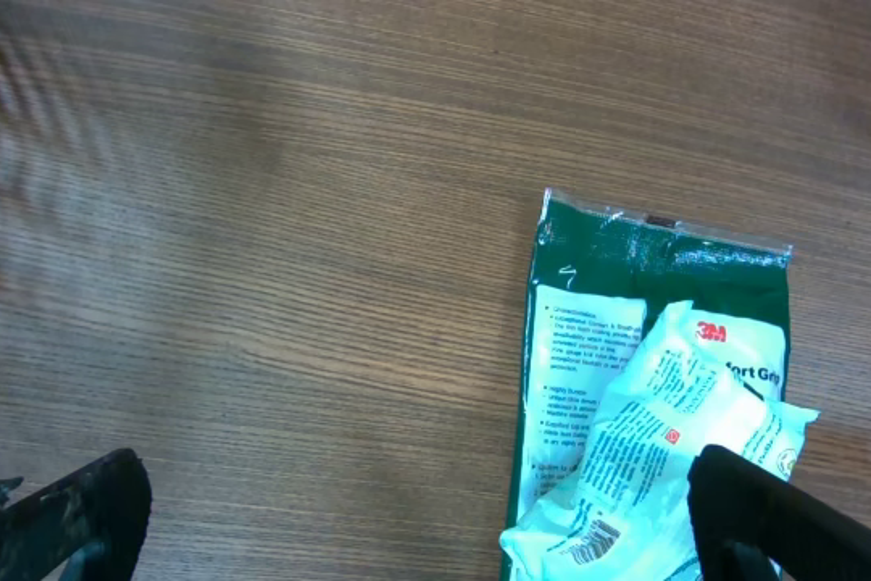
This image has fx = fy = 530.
quick check: the green packet left or right of the tool tip
Right, judging by the image.
if the hand moves 0.09 metres straight ahead, does it still fall short of the green packet
Yes
